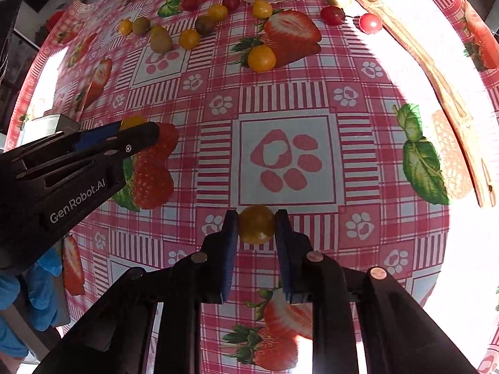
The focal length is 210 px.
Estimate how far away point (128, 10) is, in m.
0.256
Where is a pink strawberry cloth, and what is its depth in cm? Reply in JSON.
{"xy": [309, 137], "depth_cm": 14.2}
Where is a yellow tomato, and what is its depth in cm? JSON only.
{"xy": [257, 220], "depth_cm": 11.1}
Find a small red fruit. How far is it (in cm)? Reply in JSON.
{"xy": [371, 25], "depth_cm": 14.1}
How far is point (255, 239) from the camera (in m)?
0.114
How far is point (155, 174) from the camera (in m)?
0.160
